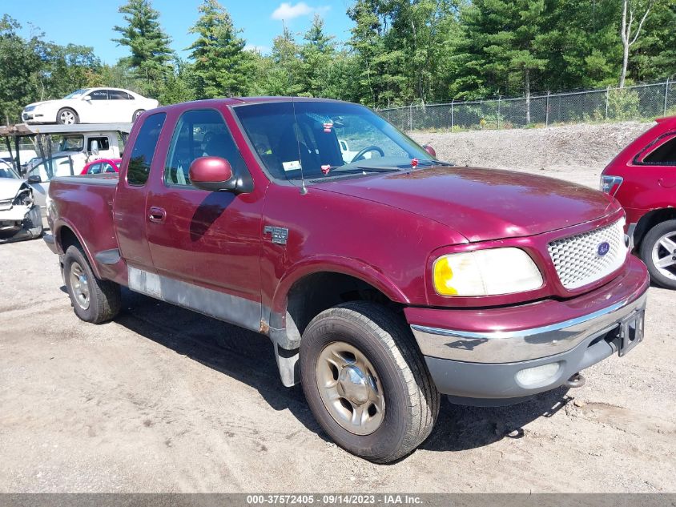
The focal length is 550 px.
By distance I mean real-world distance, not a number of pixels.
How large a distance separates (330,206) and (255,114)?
1.20 metres

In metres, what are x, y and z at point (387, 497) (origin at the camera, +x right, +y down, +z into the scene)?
(0.25, 1.26, 2.86)

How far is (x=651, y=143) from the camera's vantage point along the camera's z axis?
19.7ft

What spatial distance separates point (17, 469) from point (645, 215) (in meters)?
6.16

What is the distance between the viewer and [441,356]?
8.68 feet

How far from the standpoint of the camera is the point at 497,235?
2.64 m

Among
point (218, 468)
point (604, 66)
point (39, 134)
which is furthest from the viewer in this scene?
point (604, 66)

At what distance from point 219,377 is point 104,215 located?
1.89m

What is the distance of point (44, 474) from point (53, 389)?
1.29 meters

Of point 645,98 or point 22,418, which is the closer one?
point 22,418

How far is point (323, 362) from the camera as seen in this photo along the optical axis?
3.26 metres

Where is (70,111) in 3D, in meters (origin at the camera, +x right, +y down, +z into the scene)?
(-9.86, -5.23, 20.48)

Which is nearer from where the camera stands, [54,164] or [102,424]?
[102,424]

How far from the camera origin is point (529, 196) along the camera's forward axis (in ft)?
10.0

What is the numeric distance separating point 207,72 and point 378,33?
1518 cm

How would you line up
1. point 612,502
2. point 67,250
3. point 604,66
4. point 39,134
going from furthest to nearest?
point 604,66
point 39,134
point 67,250
point 612,502

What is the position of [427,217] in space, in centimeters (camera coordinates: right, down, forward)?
(44, -18, 274)

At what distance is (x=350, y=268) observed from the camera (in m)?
2.89

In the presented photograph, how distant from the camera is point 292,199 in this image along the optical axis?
3281 mm

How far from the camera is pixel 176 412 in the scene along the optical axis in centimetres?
390

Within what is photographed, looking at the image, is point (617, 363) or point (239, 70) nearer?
point (617, 363)

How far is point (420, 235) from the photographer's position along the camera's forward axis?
2.69m

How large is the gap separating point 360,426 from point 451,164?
214 cm
